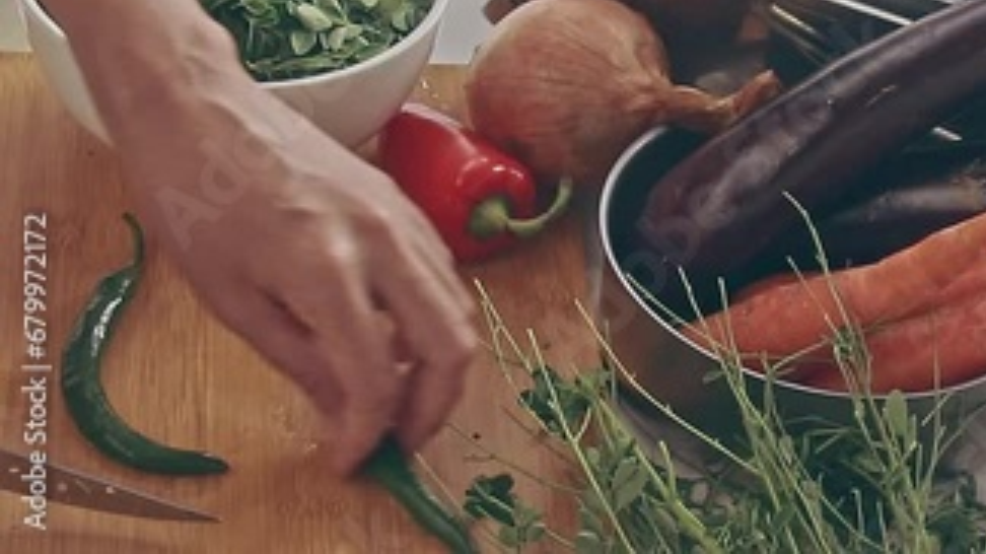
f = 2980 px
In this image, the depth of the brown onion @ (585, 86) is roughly 1.007 meters.
